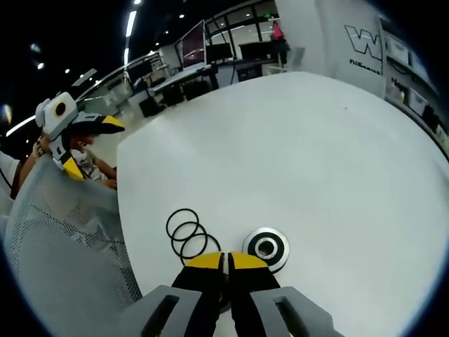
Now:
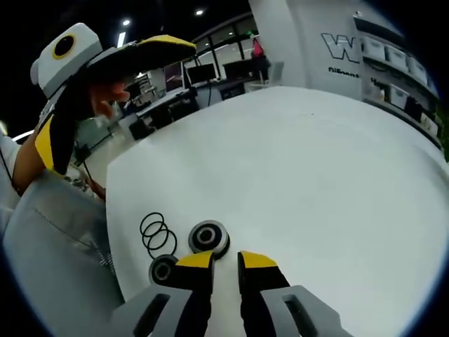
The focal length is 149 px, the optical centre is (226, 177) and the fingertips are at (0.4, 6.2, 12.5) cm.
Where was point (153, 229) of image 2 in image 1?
[184, 232]
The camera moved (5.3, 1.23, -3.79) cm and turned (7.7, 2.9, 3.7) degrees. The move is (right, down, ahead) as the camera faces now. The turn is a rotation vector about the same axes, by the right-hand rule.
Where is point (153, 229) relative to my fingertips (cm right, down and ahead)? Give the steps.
In image 1: (184, 232)
Lens distortion: too large to triangulate
Depth by eye ≈ 18.2 cm
Right of the camera ≈ -10.3 cm
Down from the camera ≈ 7.4 cm
Offset = (right, down, depth) - fingertips = (-10.3, 7.4, 18.2) - (0.4, 6.2, 12.5) = (-10.7, 1.2, 5.7) cm
Between the fingers? no
